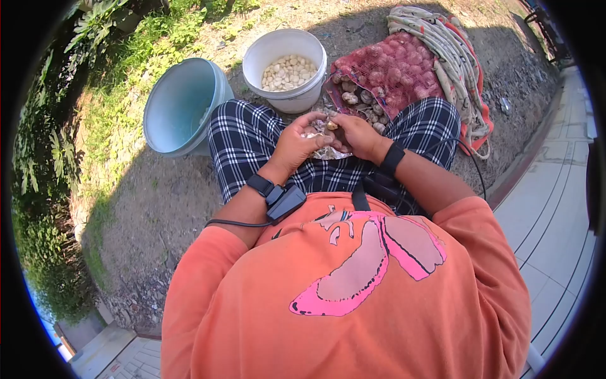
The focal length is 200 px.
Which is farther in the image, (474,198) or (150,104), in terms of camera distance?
(150,104)

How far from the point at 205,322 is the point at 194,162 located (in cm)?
83.5

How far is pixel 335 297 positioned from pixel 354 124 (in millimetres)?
264

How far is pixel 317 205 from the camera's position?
31.1cm

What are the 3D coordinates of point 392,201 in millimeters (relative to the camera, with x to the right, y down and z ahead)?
(154, 26, 325)

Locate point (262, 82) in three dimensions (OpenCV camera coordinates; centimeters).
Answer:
(-17.2, -40.7, 66.4)

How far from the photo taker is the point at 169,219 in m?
0.819

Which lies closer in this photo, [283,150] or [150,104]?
[283,150]

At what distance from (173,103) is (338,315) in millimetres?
768

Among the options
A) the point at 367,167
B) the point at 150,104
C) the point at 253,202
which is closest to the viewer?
the point at 253,202

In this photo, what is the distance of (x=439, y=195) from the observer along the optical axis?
0.250 m

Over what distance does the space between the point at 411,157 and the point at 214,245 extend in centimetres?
33.3

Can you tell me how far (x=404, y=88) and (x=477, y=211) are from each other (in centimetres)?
56.6

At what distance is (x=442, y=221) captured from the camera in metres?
0.246

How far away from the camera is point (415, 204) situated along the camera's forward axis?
1.070 feet

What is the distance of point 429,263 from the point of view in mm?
152

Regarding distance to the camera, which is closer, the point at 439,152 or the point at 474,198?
the point at 474,198

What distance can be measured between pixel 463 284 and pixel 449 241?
0.194 ft

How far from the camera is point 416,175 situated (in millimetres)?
276

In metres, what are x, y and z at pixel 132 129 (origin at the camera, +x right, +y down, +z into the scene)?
(-1.146, -0.376, 0.846)

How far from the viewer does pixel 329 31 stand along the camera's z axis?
704 mm

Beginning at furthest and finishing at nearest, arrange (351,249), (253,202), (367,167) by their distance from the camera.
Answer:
(367,167) → (253,202) → (351,249)

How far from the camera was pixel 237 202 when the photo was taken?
0.293m
